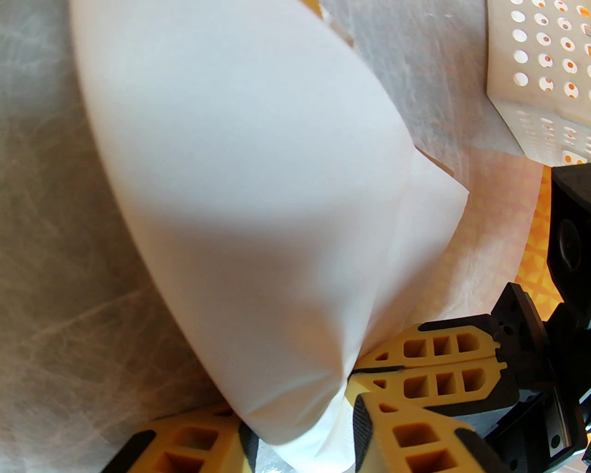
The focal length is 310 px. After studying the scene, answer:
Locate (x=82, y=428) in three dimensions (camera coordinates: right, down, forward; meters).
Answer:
(-0.054, 0.046, 0.052)

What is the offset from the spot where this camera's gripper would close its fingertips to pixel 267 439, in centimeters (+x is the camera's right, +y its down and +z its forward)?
(-0.4, 1.4, -1.0)

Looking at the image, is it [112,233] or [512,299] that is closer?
[112,233]

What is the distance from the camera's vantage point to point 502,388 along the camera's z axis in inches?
3.41

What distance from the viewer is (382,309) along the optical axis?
4.81 inches

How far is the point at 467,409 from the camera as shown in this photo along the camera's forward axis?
0.279ft

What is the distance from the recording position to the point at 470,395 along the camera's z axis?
0.090 metres

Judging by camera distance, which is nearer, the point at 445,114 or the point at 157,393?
the point at 157,393

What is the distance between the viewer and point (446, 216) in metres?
0.135

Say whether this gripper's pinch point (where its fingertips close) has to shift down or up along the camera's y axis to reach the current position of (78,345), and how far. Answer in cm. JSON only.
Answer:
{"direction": "up", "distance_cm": 2.5}

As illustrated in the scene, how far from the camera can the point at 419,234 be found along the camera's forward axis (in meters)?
0.122

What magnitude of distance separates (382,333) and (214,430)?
0.285 feet

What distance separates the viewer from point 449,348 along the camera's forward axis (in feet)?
0.374

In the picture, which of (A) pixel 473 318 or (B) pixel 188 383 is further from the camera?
(A) pixel 473 318

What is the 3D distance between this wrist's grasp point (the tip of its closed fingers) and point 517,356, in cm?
9.7

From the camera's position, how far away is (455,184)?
0.437 feet

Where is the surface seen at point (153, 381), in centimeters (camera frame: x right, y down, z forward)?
(-3.5, 3.3, 6.3)

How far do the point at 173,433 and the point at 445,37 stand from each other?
164mm

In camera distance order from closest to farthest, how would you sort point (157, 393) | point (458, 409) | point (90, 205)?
point (90, 205)
point (157, 393)
point (458, 409)

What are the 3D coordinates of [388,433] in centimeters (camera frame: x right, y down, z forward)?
(2.3, 4.6, 6.3)

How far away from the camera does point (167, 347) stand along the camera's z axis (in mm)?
64

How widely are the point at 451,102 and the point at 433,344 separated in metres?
0.104

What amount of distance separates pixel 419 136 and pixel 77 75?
0.104 meters

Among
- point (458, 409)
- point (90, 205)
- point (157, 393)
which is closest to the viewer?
point (90, 205)

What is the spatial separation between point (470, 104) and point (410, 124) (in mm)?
63

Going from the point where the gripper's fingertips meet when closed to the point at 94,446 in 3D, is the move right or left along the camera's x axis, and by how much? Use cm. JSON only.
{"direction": "left", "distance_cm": 5.0}

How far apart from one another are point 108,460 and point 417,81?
6.17 inches
